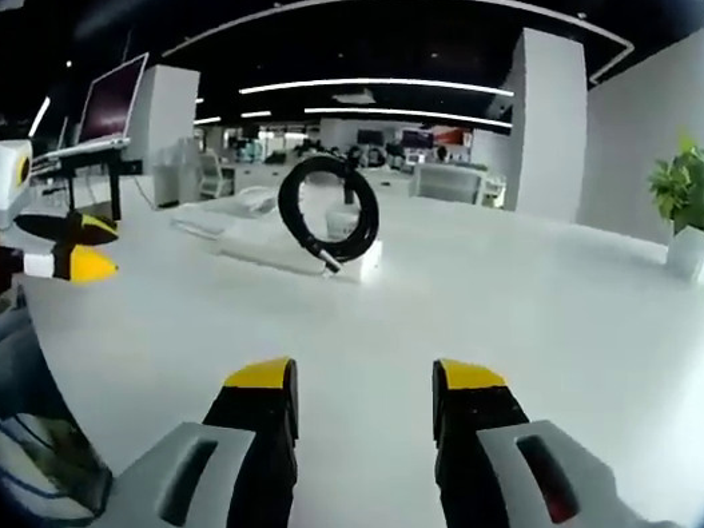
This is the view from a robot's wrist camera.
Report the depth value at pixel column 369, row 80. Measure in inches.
154.1 inches
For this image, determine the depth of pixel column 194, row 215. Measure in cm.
53.5 centimetres
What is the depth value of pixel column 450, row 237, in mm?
518 millimetres
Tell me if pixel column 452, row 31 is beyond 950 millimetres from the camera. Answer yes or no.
yes
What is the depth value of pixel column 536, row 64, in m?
1.878 metres
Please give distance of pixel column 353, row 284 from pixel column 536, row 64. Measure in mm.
3170 millimetres
